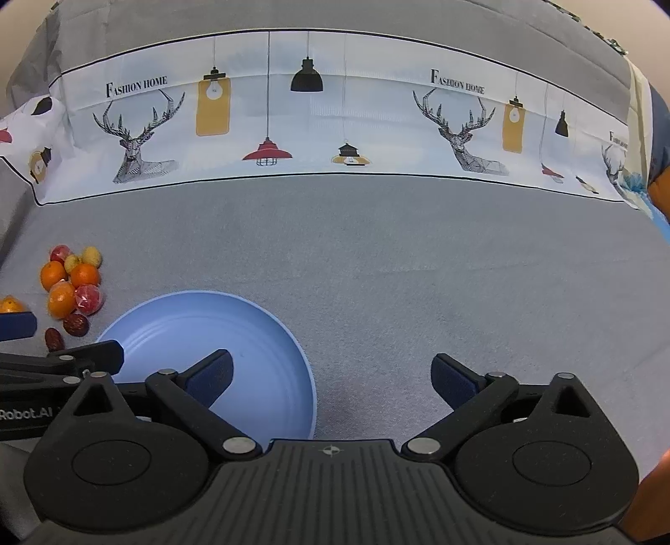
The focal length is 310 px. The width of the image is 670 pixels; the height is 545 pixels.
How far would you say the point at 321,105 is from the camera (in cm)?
49.1

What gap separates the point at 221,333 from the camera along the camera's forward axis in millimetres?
256

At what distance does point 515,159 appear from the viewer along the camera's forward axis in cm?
56.3

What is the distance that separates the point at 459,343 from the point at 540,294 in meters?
0.147

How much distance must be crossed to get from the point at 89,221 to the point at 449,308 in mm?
488

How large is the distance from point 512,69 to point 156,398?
0.758m

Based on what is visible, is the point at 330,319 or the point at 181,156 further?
the point at 181,156

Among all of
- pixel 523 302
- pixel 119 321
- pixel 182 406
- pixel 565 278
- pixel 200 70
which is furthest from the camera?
pixel 200 70

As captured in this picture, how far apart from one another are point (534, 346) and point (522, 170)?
44.9cm

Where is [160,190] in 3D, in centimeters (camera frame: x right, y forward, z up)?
(-26.1, 40.7, 13.7)

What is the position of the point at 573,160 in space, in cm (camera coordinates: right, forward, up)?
(61.7, 58.7, 31.1)

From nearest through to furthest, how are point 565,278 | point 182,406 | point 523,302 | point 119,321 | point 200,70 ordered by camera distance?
1. point 182,406
2. point 119,321
3. point 523,302
4. point 565,278
5. point 200,70

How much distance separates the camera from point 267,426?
208mm

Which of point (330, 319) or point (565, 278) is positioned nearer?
point (330, 319)

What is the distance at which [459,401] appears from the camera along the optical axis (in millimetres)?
103

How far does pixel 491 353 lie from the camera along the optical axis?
265 millimetres

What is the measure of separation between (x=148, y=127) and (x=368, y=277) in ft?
1.587

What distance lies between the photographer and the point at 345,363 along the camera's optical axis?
0.254 m

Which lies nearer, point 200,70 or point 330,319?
point 330,319

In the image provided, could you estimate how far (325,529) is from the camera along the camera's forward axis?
0.037 m

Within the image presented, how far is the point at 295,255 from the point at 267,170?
189 mm

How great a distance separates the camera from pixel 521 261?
35.7 centimetres

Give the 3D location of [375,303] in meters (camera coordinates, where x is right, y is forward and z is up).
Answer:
(0.040, 0.298, -0.020)
